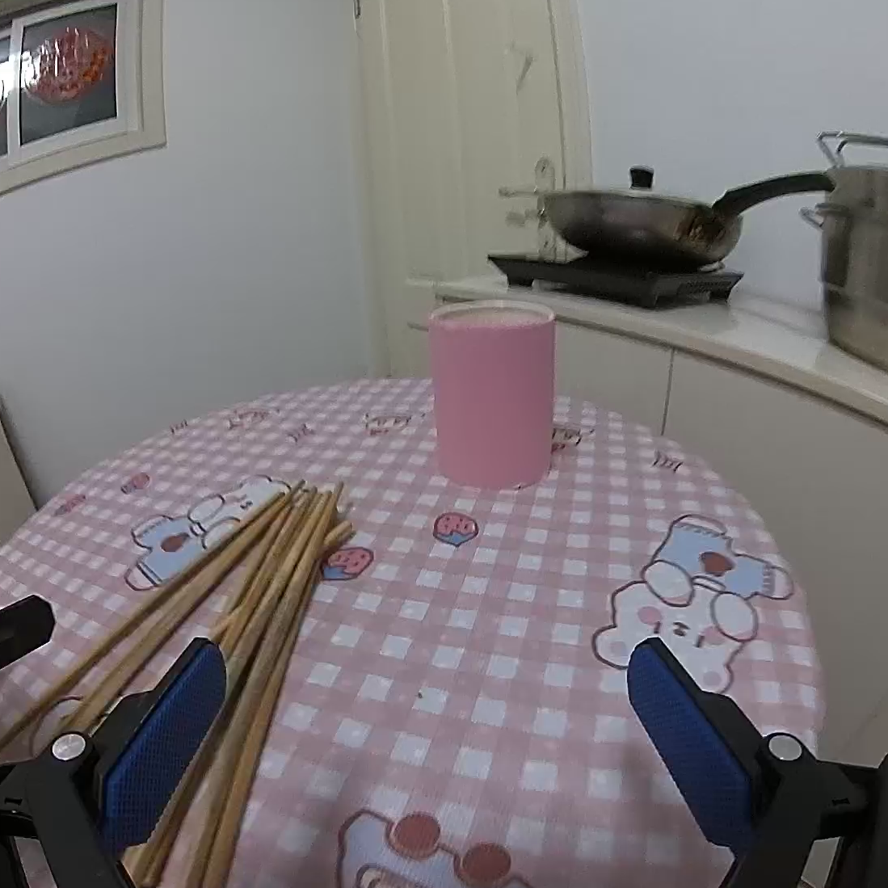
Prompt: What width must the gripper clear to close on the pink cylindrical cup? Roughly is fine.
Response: about 75mm

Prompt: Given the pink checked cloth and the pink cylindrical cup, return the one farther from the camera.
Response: the pink cylindrical cup

